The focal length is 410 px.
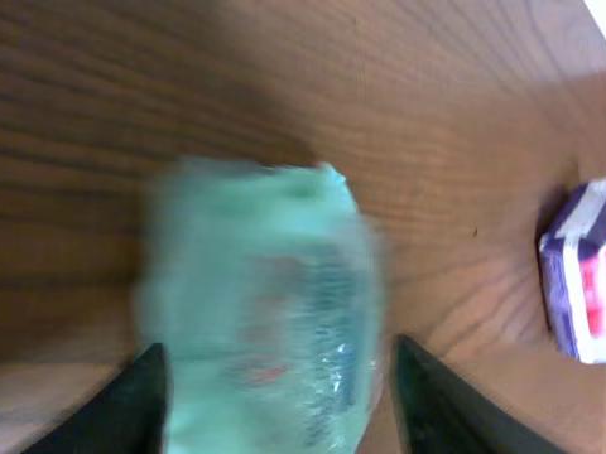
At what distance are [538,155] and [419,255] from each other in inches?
8.32

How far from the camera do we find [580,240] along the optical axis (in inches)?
13.73

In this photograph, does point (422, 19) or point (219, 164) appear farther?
point (422, 19)

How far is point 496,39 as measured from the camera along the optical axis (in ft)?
0.999

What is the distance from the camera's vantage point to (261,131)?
15.2 centimetres

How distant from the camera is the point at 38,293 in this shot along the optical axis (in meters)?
0.100

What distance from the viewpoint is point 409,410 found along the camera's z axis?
0.290ft

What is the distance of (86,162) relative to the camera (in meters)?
0.108

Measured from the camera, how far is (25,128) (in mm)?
98

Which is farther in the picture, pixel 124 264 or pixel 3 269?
pixel 124 264

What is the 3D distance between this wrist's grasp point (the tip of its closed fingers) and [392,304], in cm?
13.2

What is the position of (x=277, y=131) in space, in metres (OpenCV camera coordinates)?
(-0.010, -0.037, 0.157)

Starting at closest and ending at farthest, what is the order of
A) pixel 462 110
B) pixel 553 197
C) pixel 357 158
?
pixel 357 158 → pixel 462 110 → pixel 553 197

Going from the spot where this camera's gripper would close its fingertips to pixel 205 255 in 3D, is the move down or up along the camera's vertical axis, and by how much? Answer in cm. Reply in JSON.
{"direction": "up", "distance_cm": 2.6}

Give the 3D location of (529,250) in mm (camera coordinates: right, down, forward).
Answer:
(191, 20, 360)

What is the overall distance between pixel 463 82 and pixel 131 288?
9.51 inches

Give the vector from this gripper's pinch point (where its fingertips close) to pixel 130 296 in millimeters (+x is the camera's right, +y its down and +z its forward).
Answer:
(-44, -14, 23)

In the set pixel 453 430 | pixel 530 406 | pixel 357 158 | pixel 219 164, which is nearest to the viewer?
pixel 453 430

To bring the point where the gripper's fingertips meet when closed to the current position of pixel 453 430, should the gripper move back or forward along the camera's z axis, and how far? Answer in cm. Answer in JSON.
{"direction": "back", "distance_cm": 2.8}

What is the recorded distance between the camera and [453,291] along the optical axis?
26.3cm

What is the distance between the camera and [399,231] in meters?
0.219

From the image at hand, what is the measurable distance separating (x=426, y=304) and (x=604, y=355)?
0.867 ft

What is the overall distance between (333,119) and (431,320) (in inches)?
5.32

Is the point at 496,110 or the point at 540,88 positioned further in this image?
the point at 540,88

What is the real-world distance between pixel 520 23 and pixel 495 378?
278mm

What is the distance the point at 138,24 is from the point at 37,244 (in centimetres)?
7.0

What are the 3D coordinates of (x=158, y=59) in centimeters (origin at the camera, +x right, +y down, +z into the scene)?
(-4.4, -5.1, 12.2)
